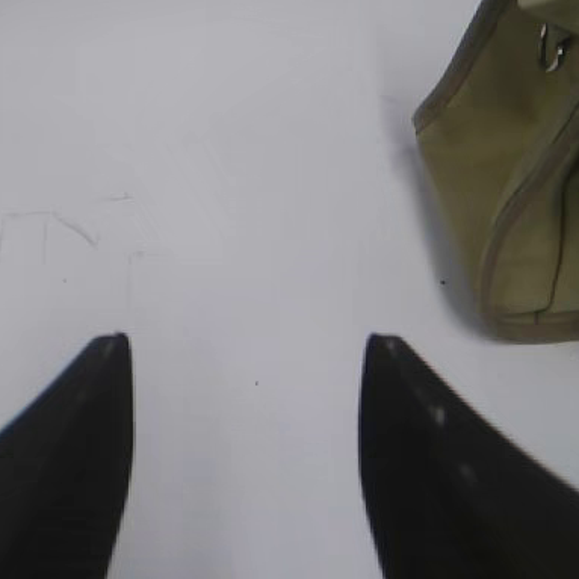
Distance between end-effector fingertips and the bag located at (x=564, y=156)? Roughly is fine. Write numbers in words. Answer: ten inches
